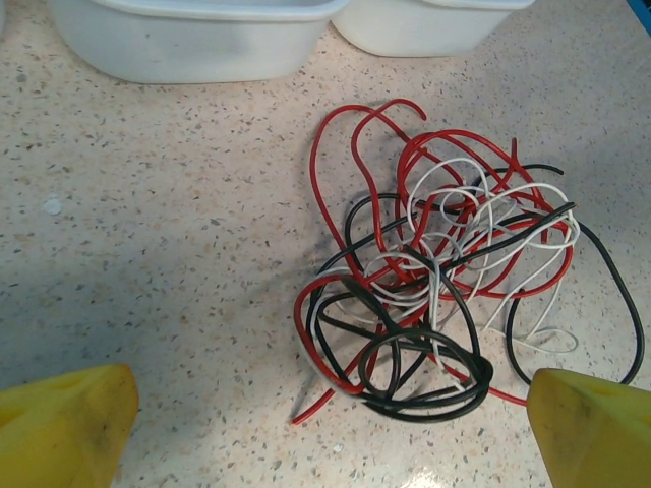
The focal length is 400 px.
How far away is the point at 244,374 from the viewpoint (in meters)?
0.185

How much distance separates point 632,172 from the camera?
364mm

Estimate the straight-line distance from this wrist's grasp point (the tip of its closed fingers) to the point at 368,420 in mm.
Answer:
121

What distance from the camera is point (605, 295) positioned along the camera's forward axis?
0.293m

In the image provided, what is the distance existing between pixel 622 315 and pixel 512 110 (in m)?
0.182

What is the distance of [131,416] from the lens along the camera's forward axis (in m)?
0.094

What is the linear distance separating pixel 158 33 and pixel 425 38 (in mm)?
184

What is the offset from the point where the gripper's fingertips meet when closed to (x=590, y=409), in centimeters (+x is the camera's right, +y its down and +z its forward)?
(4.8, -0.3, -2.0)

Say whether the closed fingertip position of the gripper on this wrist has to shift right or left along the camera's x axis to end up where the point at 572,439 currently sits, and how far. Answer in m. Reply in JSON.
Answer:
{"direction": "right", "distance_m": 0.048}

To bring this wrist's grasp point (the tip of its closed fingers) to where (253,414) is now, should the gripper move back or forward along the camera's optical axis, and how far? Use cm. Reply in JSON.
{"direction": "forward", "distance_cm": 8.7}

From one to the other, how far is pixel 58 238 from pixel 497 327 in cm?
24.5

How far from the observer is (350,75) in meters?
0.276

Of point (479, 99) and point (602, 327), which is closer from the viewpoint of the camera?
point (602, 327)

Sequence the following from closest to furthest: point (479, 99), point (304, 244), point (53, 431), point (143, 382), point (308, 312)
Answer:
point (53, 431)
point (143, 382)
point (308, 312)
point (304, 244)
point (479, 99)

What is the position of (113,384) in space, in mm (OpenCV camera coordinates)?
(-46, 31, 85)

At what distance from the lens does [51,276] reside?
0.171 meters

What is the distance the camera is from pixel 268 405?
0.604 ft

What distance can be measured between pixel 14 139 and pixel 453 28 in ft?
0.886

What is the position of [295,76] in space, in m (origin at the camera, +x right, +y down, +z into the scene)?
(-0.020, -0.109, 0.258)

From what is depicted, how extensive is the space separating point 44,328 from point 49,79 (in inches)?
4.98

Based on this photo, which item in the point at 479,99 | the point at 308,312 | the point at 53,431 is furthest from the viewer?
the point at 479,99

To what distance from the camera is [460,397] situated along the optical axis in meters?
0.152

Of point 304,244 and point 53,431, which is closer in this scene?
point 53,431

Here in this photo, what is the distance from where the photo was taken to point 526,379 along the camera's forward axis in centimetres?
23.7

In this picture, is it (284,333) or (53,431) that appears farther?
(284,333)

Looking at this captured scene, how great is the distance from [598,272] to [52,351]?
1.148 feet

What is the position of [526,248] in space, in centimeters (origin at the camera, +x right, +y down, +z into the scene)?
(14.3, 0.4, 28.0)
